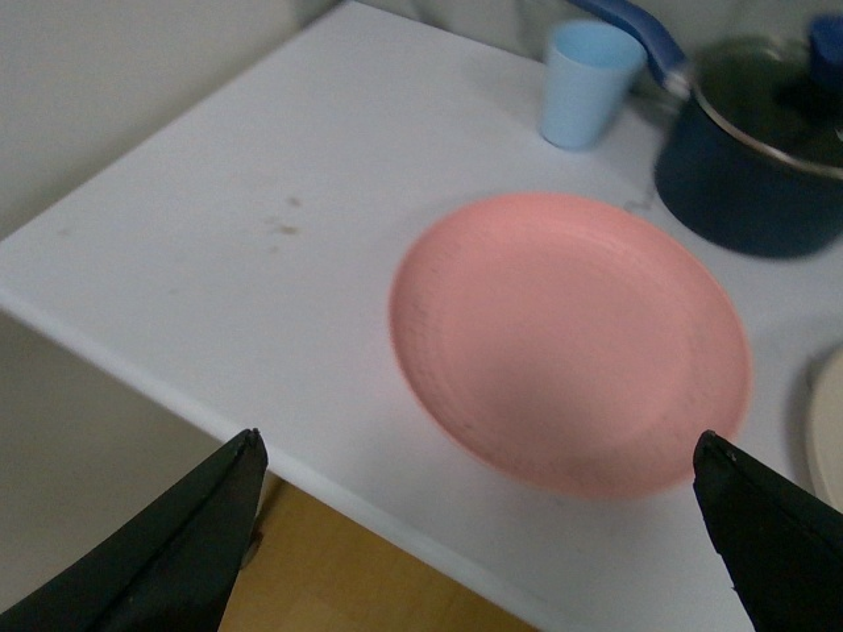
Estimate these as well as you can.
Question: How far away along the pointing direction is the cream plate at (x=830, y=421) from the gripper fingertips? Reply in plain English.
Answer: About 17.9 cm, forward only.

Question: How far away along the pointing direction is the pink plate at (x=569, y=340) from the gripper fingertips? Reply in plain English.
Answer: About 23.2 cm, forward only.

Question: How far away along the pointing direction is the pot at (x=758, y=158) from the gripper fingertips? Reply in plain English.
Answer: About 29.1 cm, forward only.

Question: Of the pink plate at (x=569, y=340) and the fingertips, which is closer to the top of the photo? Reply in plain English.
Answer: The pink plate at (x=569, y=340) is closer to the top edge than the fingertips.

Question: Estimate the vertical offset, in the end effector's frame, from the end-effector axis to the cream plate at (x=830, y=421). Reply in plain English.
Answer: It's 15.1 cm down in the gripper's frame.

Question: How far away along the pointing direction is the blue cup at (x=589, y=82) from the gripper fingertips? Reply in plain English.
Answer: About 38.9 cm, forward only.

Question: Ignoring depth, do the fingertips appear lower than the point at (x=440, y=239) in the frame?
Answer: Yes.

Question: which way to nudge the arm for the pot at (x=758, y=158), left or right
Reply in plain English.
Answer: For the pot at (x=758, y=158), it's right.

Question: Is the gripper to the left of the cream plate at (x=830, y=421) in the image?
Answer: Yes.

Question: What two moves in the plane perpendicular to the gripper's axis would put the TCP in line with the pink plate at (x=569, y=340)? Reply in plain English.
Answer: It's 9.4 cm right and 12.3 cm down.

